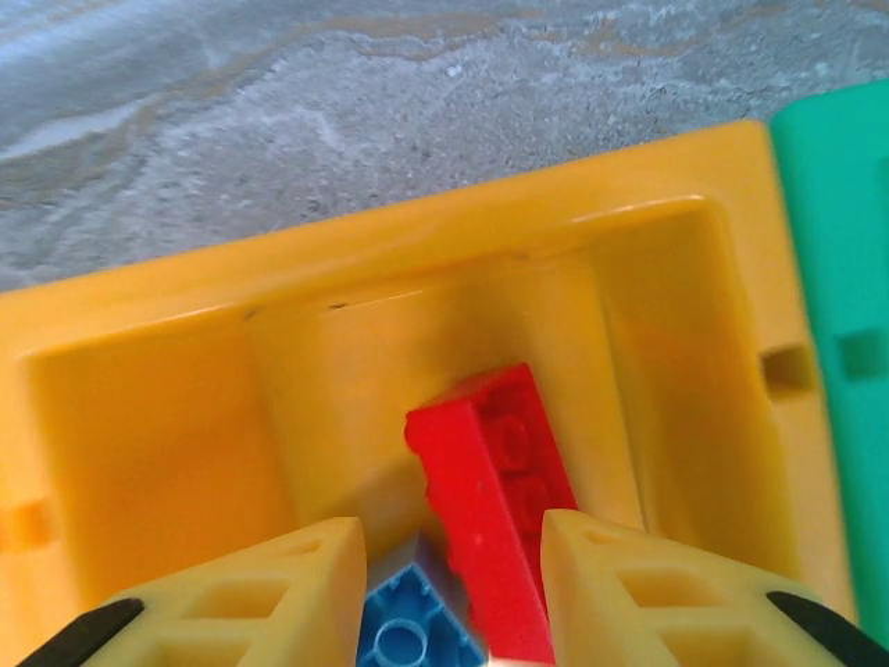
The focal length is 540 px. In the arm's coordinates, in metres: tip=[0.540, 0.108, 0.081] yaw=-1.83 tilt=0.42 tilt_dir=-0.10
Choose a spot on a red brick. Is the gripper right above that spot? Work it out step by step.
Red brick: pixel (492, 485)
Where the gripper would land: (460, 487)
Error right in the image ≈ 0.007 m
Error up in the image ≈ 0.001 m
Image right, in the arm's axes = (cos(yaw), sin(yaw)) = (cos(-1.83), sin(-1.83)) = (-0.256, -0.967)
Image up, in the arm's axes = (-sin(yaw), cos(yaw)) = (0.967, -0.256)
Move = error right × image right + error up × image up = 0.007 × (-0.256, -0.967) + 0.001 × (0.967, -0.256) = (-0.001, -0.007) m
New position = tip + move = (0.540, 0.108) + (-0.001, -0.007) = (0.539, 0.101) m
Length of the move = √((-0.001)² + (-0.007)²) = 0.007 m
Lined up (within 0.02 m)? 0.007 < 0.02, so yes
